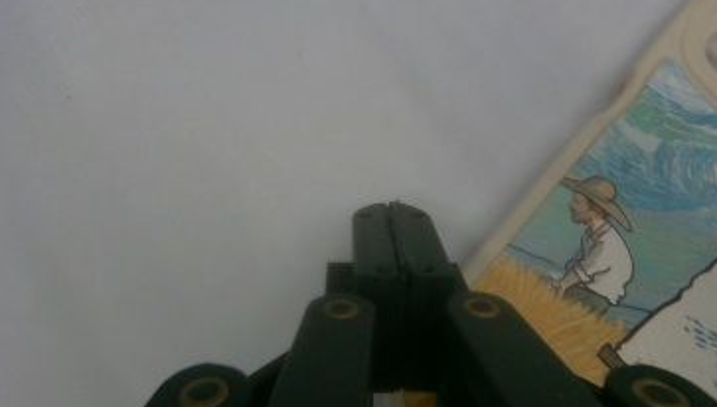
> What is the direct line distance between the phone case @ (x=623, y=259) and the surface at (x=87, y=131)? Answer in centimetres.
14.9 cm
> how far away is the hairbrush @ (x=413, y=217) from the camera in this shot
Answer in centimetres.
Hairbrush not visible
